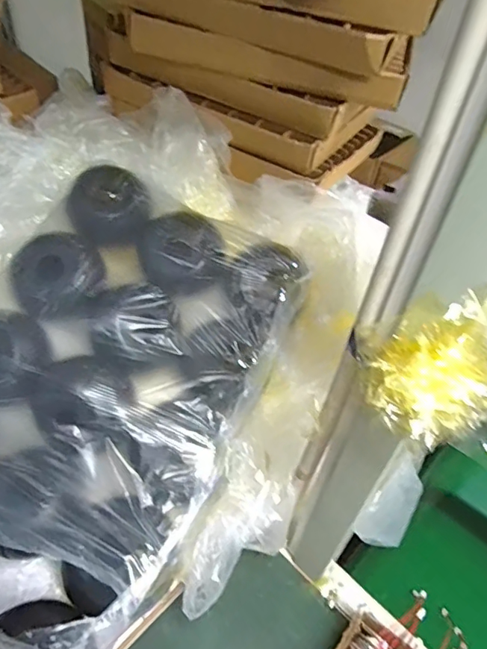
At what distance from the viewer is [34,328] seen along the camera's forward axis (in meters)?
0.62

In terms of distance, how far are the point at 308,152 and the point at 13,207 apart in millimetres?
470

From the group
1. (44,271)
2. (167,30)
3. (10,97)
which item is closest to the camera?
(44,271)

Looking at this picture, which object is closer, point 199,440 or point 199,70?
point 199,440

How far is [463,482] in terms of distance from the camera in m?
0.81

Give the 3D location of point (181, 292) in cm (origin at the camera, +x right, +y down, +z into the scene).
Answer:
(-8.9, -4.7, 69.2)

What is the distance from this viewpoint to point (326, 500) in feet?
1.63

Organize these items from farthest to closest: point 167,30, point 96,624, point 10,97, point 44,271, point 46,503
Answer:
point 10,97, point 167,30, point 44,271, point 46,503, point 96,624

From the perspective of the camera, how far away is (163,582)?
1.747ft

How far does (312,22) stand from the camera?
685mm

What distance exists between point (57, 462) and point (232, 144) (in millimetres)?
577

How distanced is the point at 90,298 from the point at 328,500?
39.6 cm

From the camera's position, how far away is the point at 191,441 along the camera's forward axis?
58.5cm

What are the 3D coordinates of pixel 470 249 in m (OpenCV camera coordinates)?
(0.120, -0.040, 0.255)

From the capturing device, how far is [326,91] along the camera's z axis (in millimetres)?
812

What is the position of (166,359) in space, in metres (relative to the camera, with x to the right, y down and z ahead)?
(-0.101, 0.046, 0.629)

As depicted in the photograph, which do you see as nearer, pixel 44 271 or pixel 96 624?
pixel 96 624

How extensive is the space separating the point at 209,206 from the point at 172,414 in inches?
14.49

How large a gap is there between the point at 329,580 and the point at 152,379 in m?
0.35

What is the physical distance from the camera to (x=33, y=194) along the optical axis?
74.5 centimetres

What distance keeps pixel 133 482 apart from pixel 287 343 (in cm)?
27.6

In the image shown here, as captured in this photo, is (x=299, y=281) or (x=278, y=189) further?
(x=278, y=189)

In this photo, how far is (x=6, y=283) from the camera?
26.06 inches
